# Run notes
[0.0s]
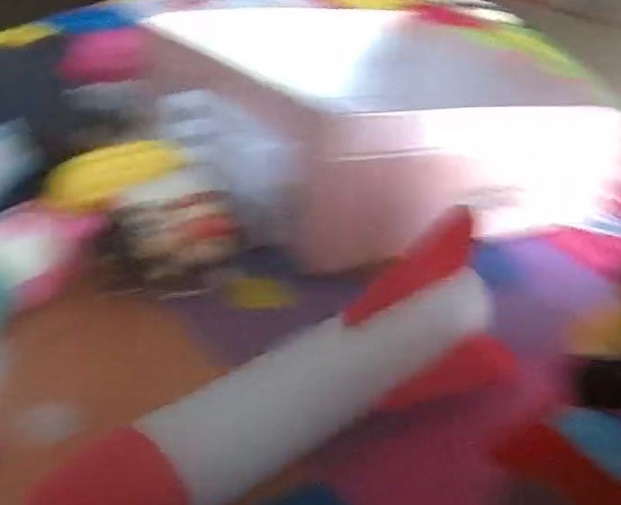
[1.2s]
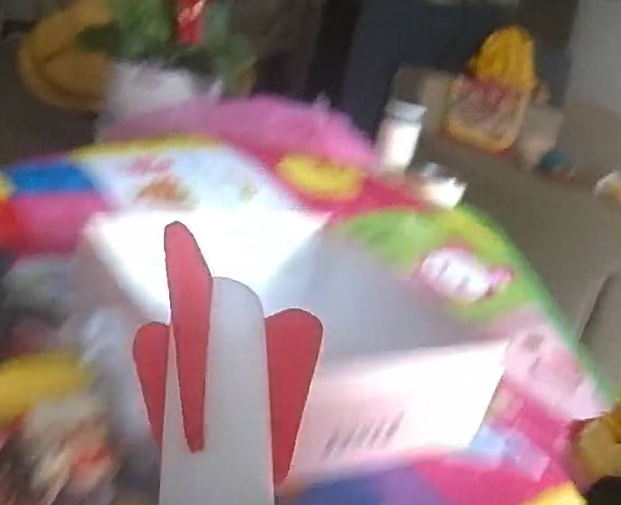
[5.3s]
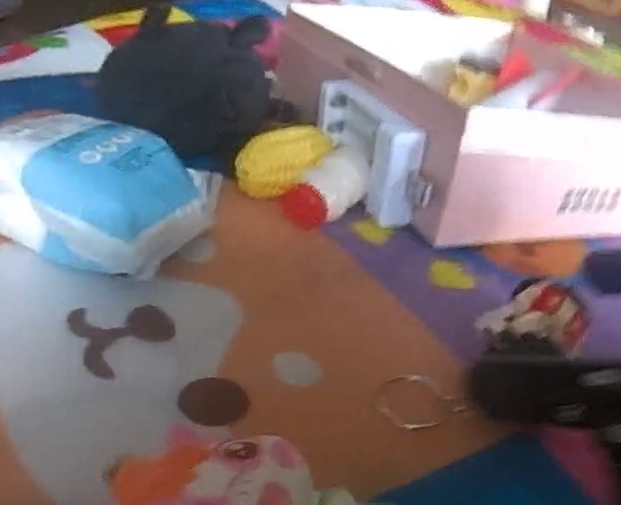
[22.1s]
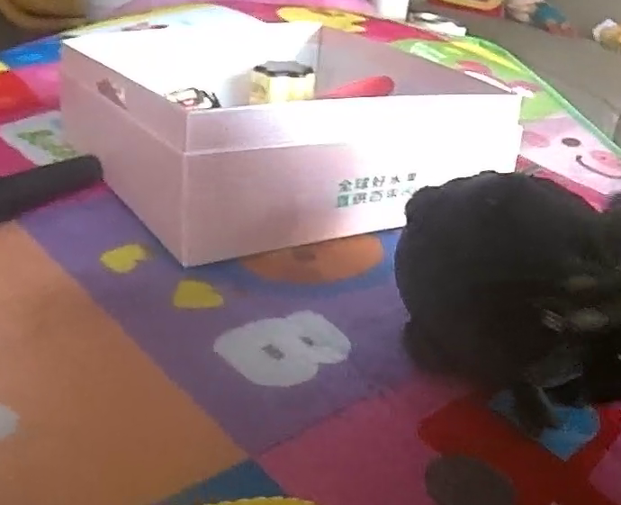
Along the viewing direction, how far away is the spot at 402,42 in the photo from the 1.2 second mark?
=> Roughly 2.437 m
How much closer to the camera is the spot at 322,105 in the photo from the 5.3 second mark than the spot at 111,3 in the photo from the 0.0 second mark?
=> 0.309 m
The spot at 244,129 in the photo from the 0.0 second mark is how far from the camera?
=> Roughly 0.270 m
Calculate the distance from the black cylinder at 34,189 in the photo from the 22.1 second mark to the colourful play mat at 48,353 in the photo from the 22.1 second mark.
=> Roughly 0.124 m
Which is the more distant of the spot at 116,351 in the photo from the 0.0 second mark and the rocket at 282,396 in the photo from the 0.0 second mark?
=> The spot at 116,351 in the photo from the 0.0 second mark
